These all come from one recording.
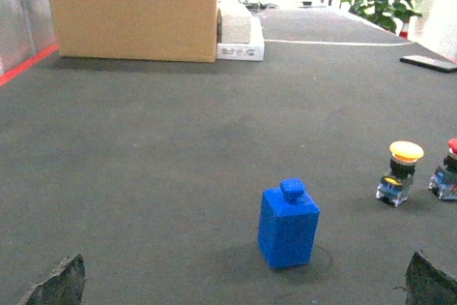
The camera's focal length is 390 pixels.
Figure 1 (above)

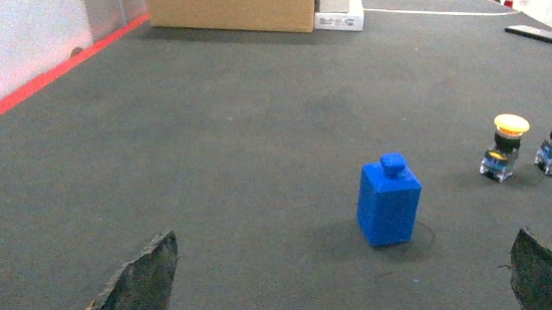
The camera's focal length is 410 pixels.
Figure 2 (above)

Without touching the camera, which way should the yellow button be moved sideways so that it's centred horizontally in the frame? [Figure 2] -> left
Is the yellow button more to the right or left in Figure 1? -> right
